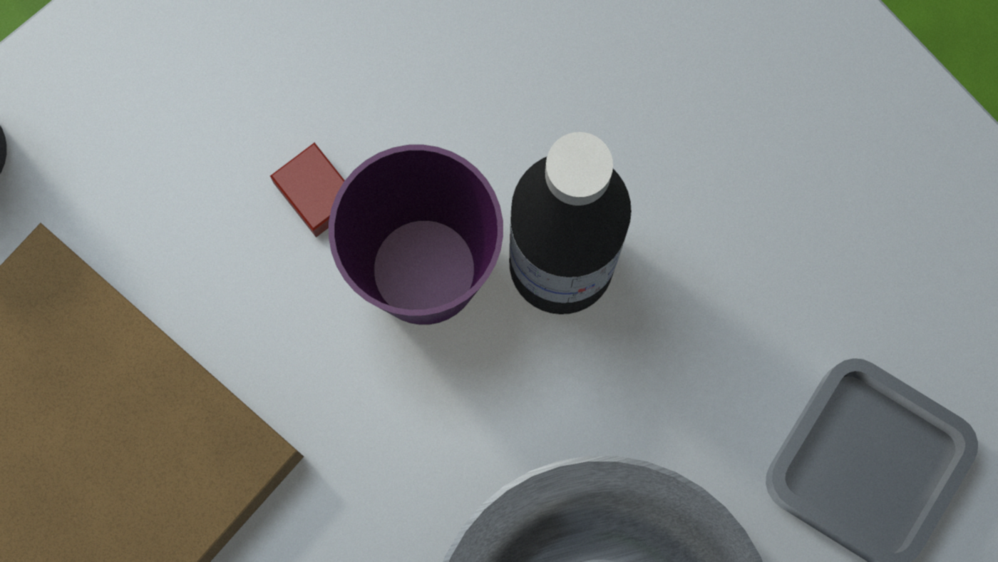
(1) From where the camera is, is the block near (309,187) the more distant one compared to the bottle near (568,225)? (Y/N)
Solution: Y
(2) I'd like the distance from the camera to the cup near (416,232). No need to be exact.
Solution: 1061 mm
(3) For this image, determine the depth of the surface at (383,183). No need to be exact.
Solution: 990 mm
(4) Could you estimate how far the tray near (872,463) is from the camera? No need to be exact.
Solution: 1039 mm
